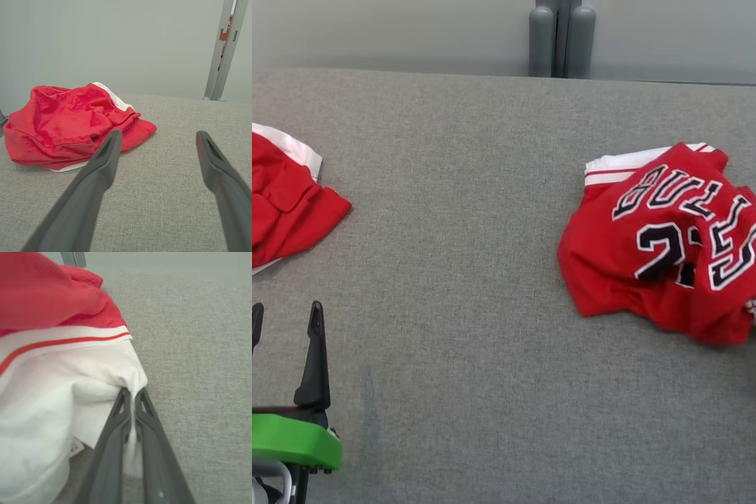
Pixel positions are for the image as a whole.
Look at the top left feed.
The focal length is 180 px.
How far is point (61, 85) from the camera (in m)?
0.76
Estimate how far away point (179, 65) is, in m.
0.69
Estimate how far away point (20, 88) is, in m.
0.78
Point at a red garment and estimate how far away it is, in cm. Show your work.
Pixel: (72, 121)
Edges: (4, 132), (149, 122)
Size in pixels = √((149 - 4)² + (132 - 122)²) = 145 px
True size ≈ 19.7 cm
Distance from the camera = focal length × true size / size in pixels = 180 × 19.7 / 145 = 24.5 cm
